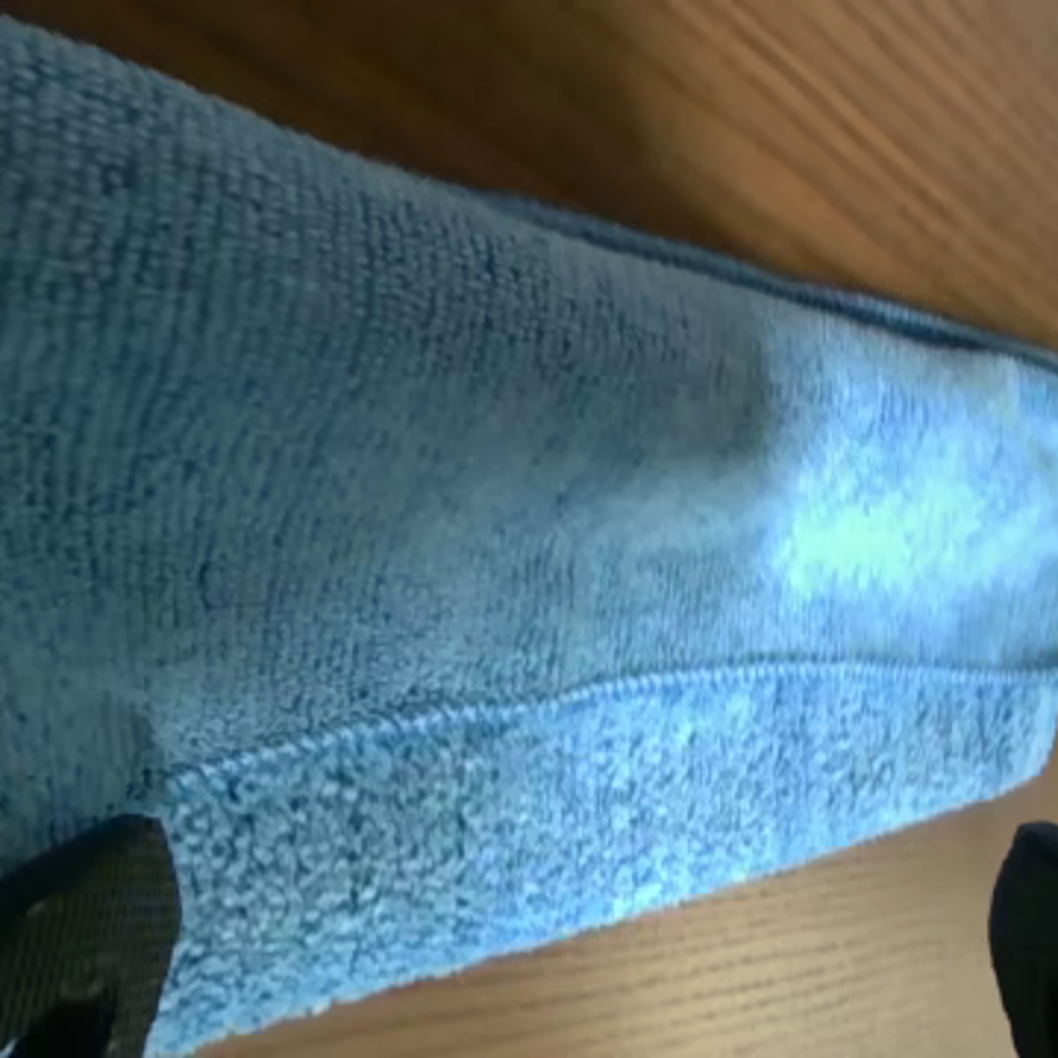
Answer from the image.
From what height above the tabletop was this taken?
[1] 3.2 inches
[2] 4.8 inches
2
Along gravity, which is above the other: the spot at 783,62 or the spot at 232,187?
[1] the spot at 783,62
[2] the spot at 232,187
2
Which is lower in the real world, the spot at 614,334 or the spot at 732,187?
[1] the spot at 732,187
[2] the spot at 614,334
1
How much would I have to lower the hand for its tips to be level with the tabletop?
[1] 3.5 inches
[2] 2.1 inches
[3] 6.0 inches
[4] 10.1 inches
2
